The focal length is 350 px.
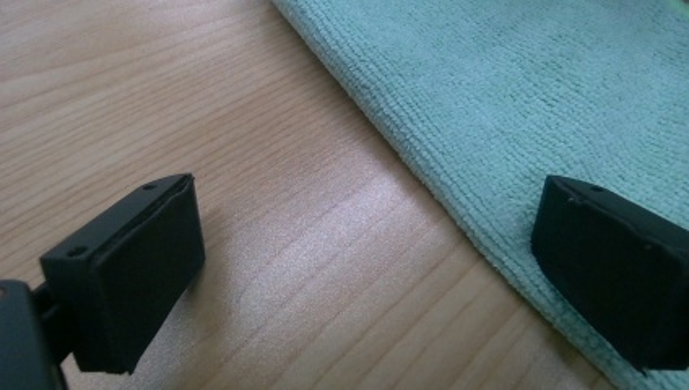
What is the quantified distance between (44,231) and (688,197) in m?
0.178

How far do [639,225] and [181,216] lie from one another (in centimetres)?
9.0

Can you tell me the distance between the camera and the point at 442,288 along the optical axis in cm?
9.4

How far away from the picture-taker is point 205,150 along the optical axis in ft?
0.358

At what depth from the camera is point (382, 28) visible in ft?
0.375

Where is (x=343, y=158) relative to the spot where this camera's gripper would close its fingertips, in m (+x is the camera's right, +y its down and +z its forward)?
(-0.010, -0.013, -0.002)

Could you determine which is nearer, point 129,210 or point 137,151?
point 129,210

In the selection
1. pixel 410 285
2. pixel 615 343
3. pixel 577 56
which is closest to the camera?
pixel 615 343

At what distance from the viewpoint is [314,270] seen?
3.76 inches

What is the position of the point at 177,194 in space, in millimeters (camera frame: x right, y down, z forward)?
(-36, 0, 76)

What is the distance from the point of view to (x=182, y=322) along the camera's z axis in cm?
8.9

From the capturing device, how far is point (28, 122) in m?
0.112

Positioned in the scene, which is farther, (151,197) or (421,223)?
(421,223)

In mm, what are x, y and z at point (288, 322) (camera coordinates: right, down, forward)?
(-14, 33, 90)

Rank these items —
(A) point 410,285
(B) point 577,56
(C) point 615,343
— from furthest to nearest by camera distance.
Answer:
1. (B) point 577,56
2. (A) point 410,285
3. (C) point 615,343

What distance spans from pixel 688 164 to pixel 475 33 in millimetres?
75

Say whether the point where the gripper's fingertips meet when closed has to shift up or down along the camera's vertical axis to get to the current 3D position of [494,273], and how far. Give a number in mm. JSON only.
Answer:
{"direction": "down", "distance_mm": 19}

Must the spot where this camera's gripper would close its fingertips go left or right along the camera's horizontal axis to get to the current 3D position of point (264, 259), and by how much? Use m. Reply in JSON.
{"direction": "left", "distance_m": 0.032}

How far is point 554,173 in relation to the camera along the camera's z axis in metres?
0.098

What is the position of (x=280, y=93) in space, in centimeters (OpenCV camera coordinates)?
(-2.2, -3.4, 11.9)

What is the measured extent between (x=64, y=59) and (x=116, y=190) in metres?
0.059

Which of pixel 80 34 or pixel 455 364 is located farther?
pixel 80 34

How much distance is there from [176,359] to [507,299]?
0.281ft

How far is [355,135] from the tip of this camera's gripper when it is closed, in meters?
0.022

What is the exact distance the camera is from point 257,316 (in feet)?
0.297

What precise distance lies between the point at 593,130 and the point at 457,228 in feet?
0.174

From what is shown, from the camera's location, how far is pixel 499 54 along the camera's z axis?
0.118 meters
